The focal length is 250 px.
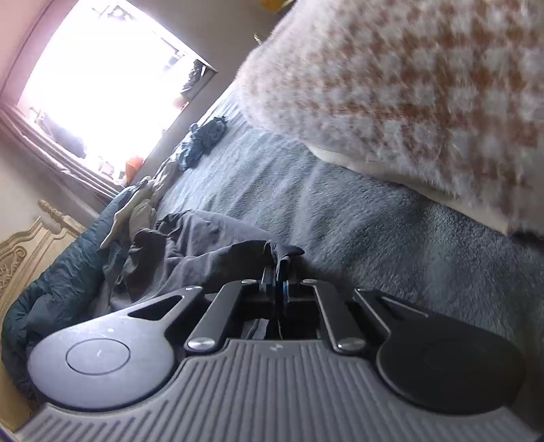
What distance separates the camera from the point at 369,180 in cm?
14.9

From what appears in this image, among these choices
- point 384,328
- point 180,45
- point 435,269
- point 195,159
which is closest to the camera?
point 384,328

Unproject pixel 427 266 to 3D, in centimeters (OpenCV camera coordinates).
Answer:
(6.6, 2.3, 9.5)

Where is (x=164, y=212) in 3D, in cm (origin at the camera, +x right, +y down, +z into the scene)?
(-30.1, -0.6, 63.5)

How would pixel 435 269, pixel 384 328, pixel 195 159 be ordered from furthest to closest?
1. pixel 195 159
2. pixel 435 269
3. pixel 384 328

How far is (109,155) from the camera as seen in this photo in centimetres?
224.4

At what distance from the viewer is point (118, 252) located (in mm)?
600

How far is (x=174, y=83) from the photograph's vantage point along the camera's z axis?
2213 mm

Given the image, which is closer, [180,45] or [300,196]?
[300,196]

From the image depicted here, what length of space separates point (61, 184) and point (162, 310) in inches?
106.75

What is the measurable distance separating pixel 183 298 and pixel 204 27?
7.375 feet

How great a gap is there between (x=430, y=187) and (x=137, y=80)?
283.6 centimetres

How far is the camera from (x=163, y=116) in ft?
7.570

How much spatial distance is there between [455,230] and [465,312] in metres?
0.037

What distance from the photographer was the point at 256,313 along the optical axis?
0.088 meters

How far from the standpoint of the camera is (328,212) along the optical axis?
16.4 cm

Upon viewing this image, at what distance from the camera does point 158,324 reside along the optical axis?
62 millimetres

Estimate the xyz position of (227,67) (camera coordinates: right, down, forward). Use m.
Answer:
(-0.408, -1.227, 1.829)

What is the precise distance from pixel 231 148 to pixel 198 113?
5.929 ft

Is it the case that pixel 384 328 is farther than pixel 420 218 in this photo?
No

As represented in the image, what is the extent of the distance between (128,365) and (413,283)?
10.9 cm

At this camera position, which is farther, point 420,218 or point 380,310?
point 420,218

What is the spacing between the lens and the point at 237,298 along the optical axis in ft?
0.268
